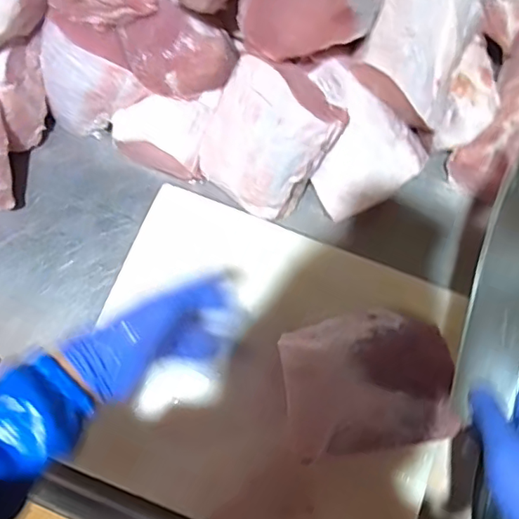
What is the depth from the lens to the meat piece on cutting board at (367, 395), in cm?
50.8
